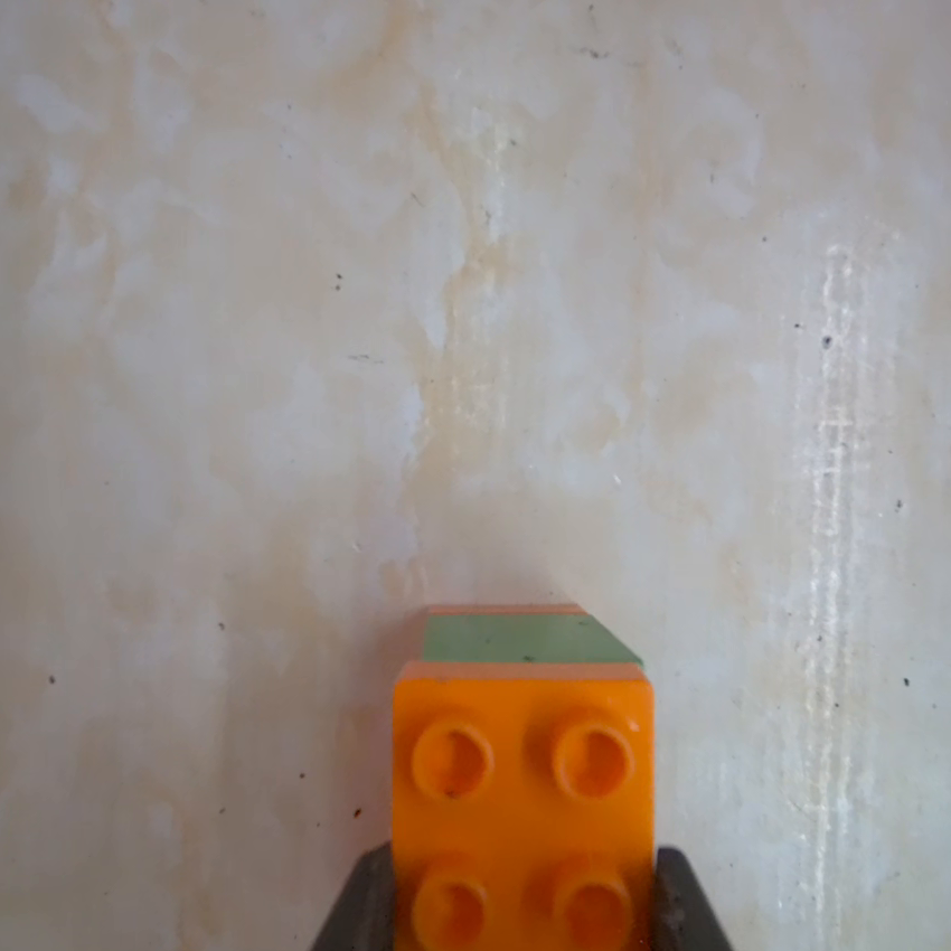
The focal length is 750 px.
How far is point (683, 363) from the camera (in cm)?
15.6
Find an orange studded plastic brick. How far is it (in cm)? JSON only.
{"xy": [520, 777], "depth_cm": 8.5}
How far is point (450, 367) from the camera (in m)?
0.15
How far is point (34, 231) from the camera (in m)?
0.15
